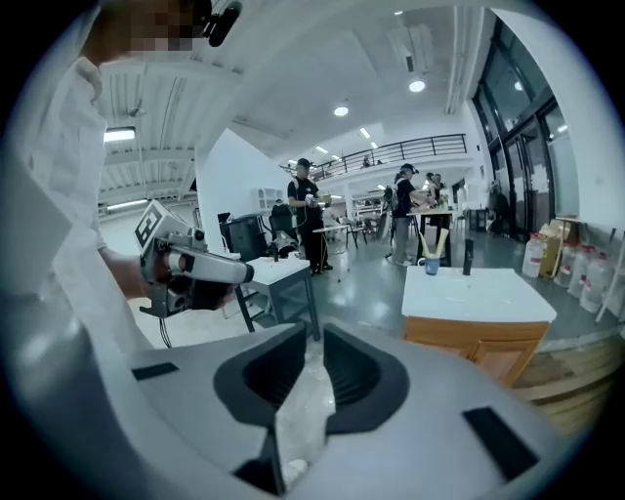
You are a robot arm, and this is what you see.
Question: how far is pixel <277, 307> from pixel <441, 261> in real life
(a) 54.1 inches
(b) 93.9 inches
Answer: (b) 93.9 inches

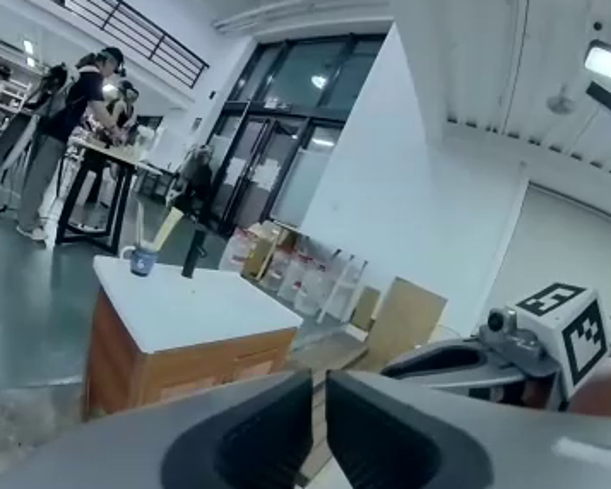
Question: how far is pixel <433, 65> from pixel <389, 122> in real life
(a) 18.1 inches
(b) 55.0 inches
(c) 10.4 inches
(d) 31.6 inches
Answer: (b) 55.0 inches

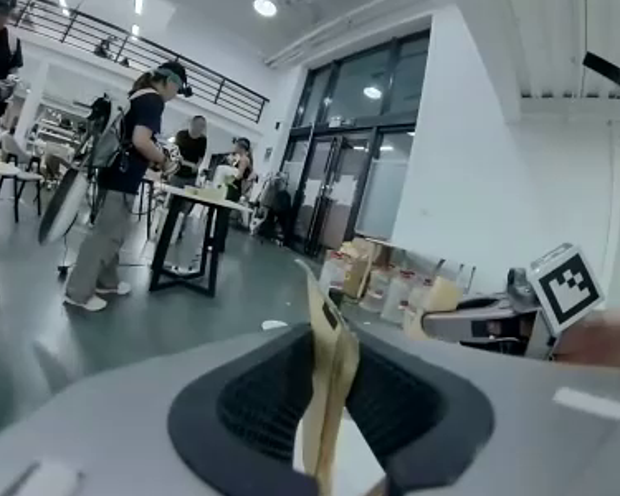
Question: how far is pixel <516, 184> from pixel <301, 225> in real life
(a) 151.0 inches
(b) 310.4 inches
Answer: (a) 151.0 inches

